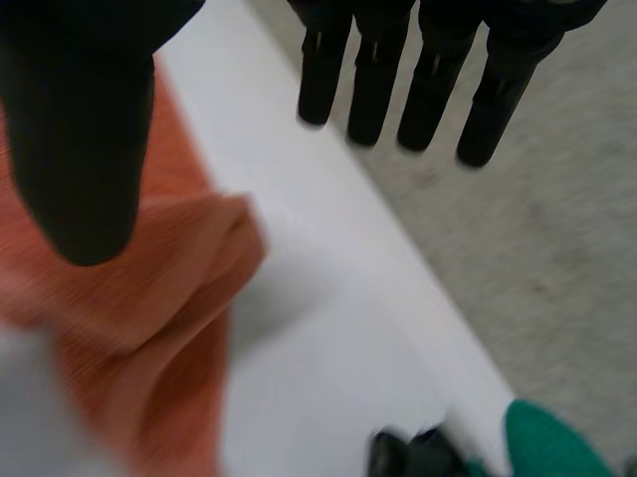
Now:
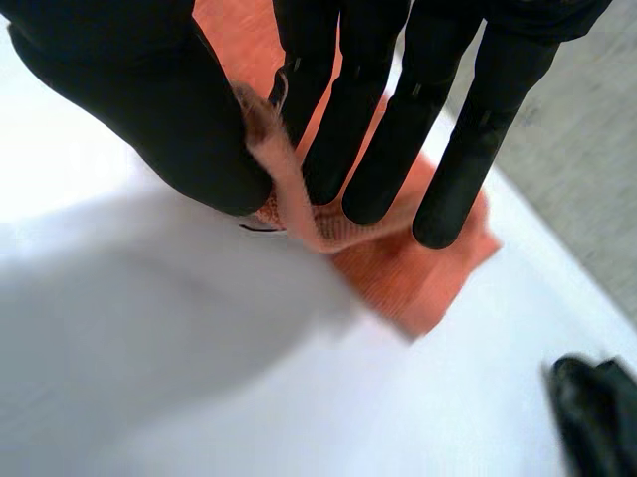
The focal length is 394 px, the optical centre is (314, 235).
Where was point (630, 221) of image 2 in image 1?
[505, 283]
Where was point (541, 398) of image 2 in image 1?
[358, 466]
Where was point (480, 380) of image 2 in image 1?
[294, 453]
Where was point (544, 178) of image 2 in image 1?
[438, 237]
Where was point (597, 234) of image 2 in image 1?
[479, 291]
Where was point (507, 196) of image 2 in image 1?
[400, 253]
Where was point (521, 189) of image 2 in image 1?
[418, 244]
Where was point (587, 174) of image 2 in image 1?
[473, 237]
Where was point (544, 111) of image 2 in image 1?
[441, 177]
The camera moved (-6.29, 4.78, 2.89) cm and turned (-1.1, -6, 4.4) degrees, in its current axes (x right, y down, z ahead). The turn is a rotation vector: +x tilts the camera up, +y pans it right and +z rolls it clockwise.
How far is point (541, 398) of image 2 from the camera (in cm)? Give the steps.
In image 1: (358, 466)
Lens distortion: small
With the camera's turn undone = (358, 466) rotated by (1.1, 6, -4.4) degrees = (417, 455)
Shift in x = 417 - 541 = -124 px
Pixels from centre = 417 - 314 = 103 px
Depth = (focal length * move right - pixels from centre * move ahead) / shift = (394 * (-6.29) - 103 * 2.89) / (-124) = (-2478.26 - 297.67) / (-124) = -2775.93 / (-124) = 22.4 cm
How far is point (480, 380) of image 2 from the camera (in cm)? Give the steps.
In image 1: (294, 453)
Lens distortion: small
With the camera's turn undone = (294, 453) rotated by (1.1, 6, -4.4) degrees = (352, 443)
Shift in x = 352 - 480 = -128 px
Pixels from centre = 352 - 314 = 38 px
Depth = (focal length * move right - pixels from centre * move ahead) / shift = (394 * (-6.29) - 38 * 2.89) / (-128) = (-2478.26 - 109.82) / (-128) = -2588.08 / (-128) = 20.2 cm
